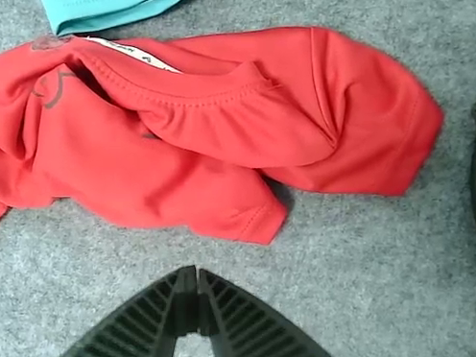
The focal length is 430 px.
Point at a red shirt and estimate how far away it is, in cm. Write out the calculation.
Location: (157, 136)
Endpoints: (192, 36), (192, 230)
Size in pixels = 230 − 36 = 194 px
Physical size ≈ 11.0 cm
Distance from the camera = focal length × physical size / size in pixels = 430 × 11.0 / 194 = 24.4 cm
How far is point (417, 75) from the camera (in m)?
0.240
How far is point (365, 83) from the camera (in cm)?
23.2
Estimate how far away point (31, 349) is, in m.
0.288
